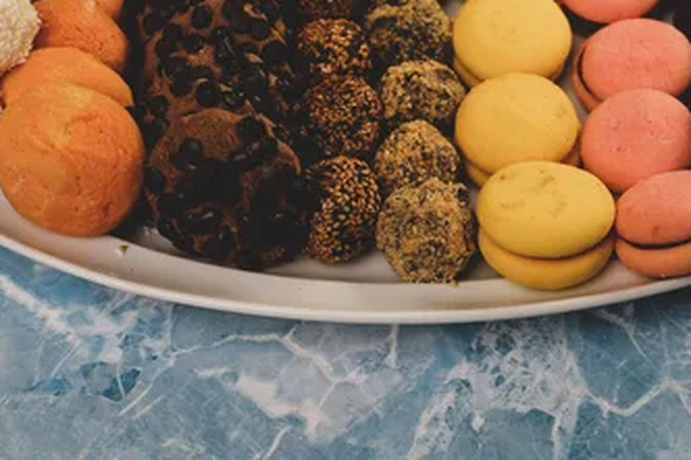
Edge to edge, how wide is the orange cookie seen at (69,159)? I'd estimate 5.2 centimetres.
With the gripper opened to 3 centimetres, will the round cookie seen at (229,190) fit between the fingers? no
What is the true length of the macaron shell seen at (546,265), not its size in pixels? About 3.8 centimetres, I think.
i need the depth for the macaron shell seen at (546,265) 57.5 centimetres.
For the log: distance between the macaron shell seen at (546,265) and the dessert tray seen at (373,271)? It comes to 6.1 centimetres.
